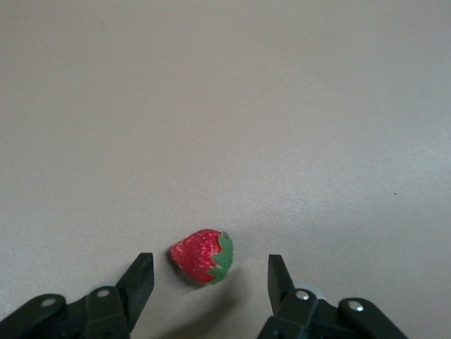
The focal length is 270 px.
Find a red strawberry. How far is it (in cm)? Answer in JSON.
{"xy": [204, 254], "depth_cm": 15.0}
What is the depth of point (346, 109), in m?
0.244
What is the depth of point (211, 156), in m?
0.199
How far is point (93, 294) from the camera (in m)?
0.111
